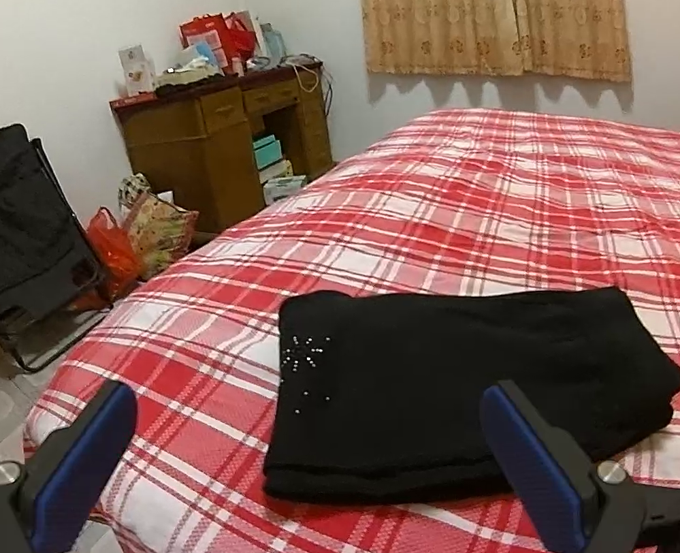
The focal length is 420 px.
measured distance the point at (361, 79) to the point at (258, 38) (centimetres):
66
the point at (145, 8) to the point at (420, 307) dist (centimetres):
221
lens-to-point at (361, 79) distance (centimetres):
227
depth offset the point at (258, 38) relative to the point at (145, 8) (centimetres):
48
